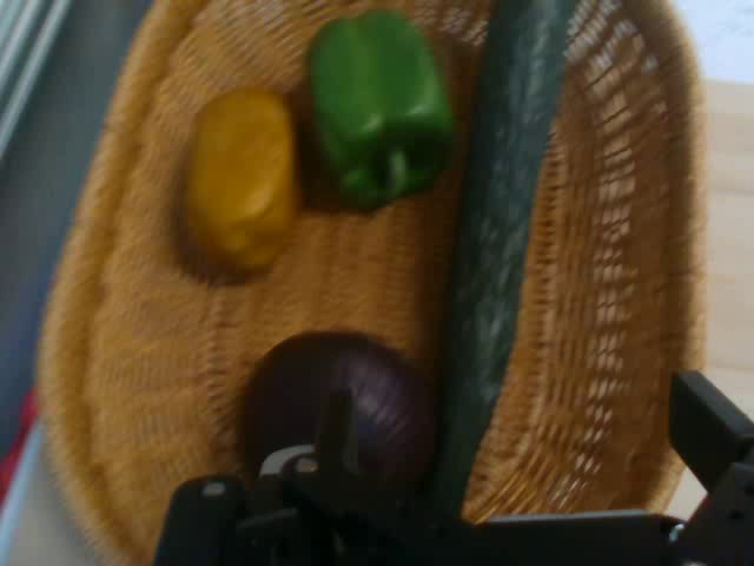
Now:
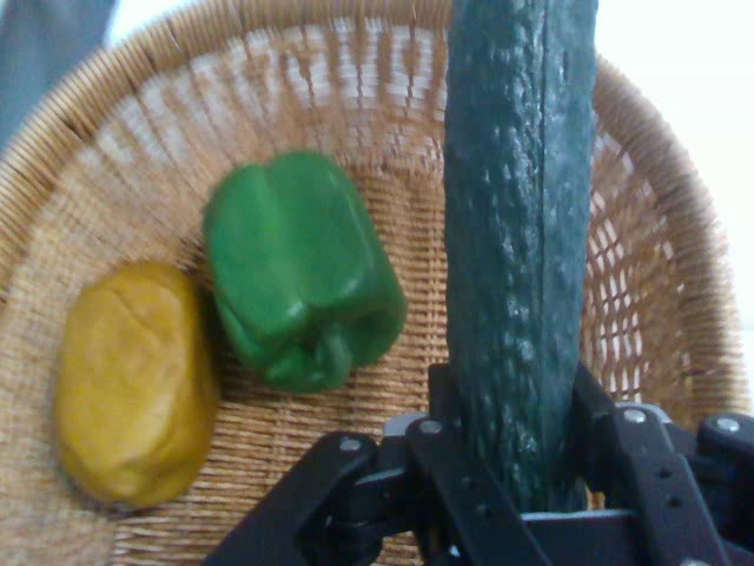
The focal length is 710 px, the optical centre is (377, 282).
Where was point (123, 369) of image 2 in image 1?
[239, 159]
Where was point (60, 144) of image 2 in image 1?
out of view
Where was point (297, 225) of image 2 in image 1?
[378, 63]
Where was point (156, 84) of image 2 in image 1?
out of view
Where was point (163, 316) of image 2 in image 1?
[269, 125]
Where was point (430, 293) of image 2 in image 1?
hidden
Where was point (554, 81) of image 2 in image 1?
out of view
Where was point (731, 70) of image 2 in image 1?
out of view
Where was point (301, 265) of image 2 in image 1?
[379, 92]
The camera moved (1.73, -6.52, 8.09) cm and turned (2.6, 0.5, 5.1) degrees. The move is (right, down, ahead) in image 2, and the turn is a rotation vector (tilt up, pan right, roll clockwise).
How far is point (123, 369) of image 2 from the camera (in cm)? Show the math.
In image 1: (239, 159)
Lens distortion: small
With the camera's turn undone = (239, 159) rotated by (-2.6, -0.5, -5.1) degrees = (225, 205)
Parallax in y = 205 − 369 = -164 px
Pixels from centre = 205 − 282 = -77 px
Depth = (focal length × move down − pixels from centre × move ahead) / parallax = (710 × (-6.52) − (-77) × 8.09) / (-164) = (-4629.2 − (-622.93)) / (-164) = -4006.27 / (-164) = 24.4 cm
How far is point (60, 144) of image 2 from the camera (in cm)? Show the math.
In image 1: out of view, so can't triangulate
Depth by eye ≈ 27.4 cm
